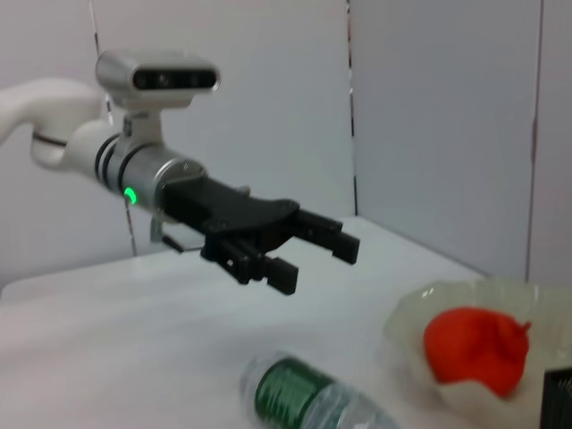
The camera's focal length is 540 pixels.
camera to pixel 437,55 distance pls
a. 51 centimetres
b. 73 centimetres
b. 73 centimetres
camera to pixel 321,385 distance pls
a. 13 centimetres
b. 23 centimetres
c. 41 centimetres
d. 7 centimetres
c. 41 centimetres
camera to pixel 369,373 distance pls
a. 36 centimetres
b. 53 centimetres
b. 53 centimetres
